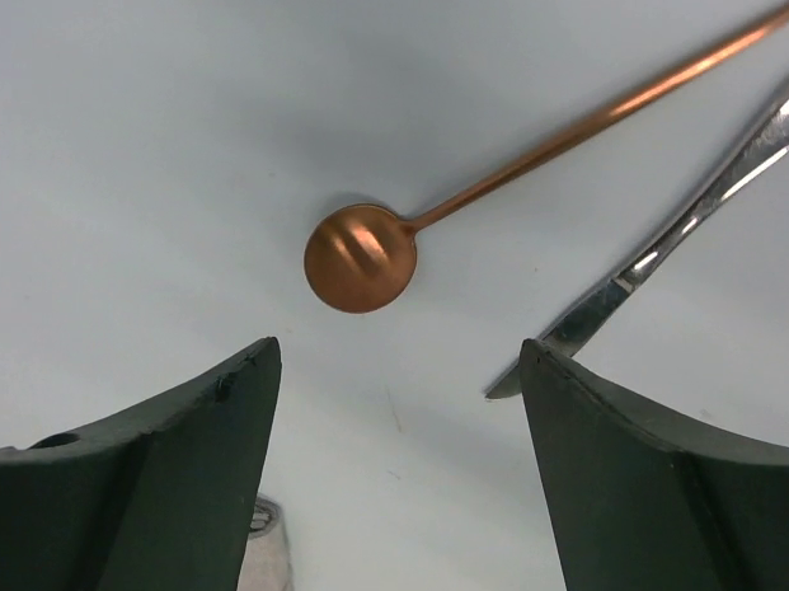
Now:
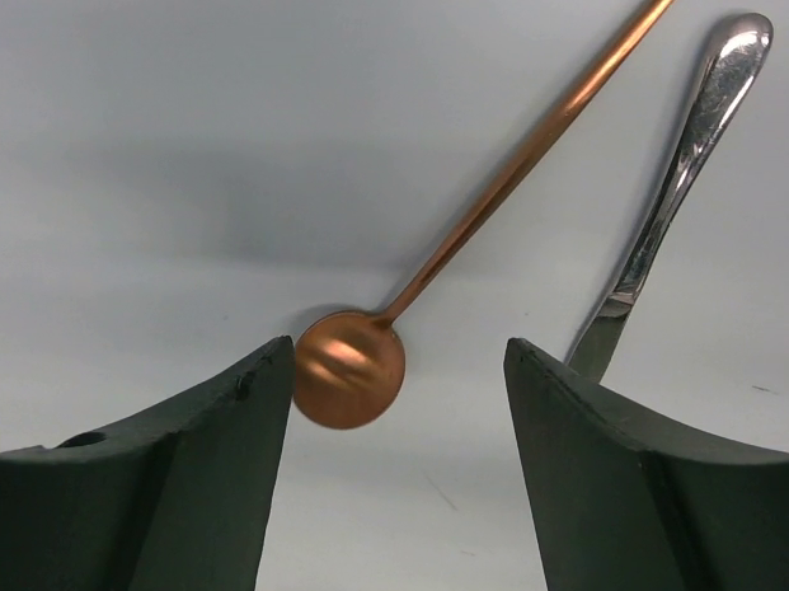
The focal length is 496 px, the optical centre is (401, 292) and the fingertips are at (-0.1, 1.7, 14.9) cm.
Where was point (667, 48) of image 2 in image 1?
[750, 74]
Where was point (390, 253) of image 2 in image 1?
[431, 172]
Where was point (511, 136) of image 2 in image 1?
[576, 108]
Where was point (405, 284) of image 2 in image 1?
[439, 202]
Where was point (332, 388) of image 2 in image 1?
[343, 266]
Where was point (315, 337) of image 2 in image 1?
[347, 217]
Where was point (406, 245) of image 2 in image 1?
[450, 169]
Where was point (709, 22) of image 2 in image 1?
out of view
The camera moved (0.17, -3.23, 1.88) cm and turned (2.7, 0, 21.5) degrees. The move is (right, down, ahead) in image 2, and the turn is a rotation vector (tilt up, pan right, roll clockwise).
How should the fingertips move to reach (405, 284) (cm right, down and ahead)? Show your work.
Match in image 1: (439, 202)
Lens distortion: small
Without the rotation = (439, 202) rotated by (-2.7, 0, -21.5) degrees = (408, 218)
Parallax in y = 218 - 284 = -66 px
Pixels from centre = 218 - 292 = -74 px
Depth = (focal length * move down - pixels from centre * move ahead) / parallax = (496 * (-3.23) - (-74) * 1.88) / (-66) = (-1602.08 - (-139.12)) / (-66) = -1462.96 / (-66) = 22.2 cm
Right of the camera = (x - centre x) * depth / focal length = (405 - 401) * 22.2 / 496 = 0.2 cm
Down from the camera = (y - centre y) * depth / focal length = (284 - 292) * 22.2 / 496 = -0.4 cm
From the fingertips = (right, down, depth) - fingertips = (0.2, -0.4, 22.2) - (-0.1, 1.7, 14.9) = (0.3, -2.1, 7.3) cm
If I closed now, would that point be between the fingertips? no
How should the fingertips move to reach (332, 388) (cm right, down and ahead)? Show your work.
Match in image 1: (343, 266)
Lens distortion: small
Without the rotation = (343, 266) rotated by (-2.7, 0, -21.5) degrees = (342, 312)
Parallax in y = 312 - 388 = -76 px
Pixels from centre = 312 - 292 = 20 px
Depth = (focal length * move down - pixels from centre * move ahead) / parallax = (496 * (-3.23) - 20 * 1.88) / (-76) = (-1602.08 - 37.6) / (-76) = -1639.68 / (-76) = 21.6 cm
Right of the camera = (x - centre x) * depth / focal length = (332 - 401) * 21.6 / 496 = -3.0 cm
Down from the camera = (y - centre y) * depth / focal length = (388 - 292) * 21.6 / 496 = 4.2 cm
From the fingertips = (right, down, depth) - fingertips = (-3.0, 4.2, 21.6) - (-0.1, 1.7, 14.9) = (-2.9, 2.5, 6.7) cm
If I closed now, would that point be between the fingertips? no
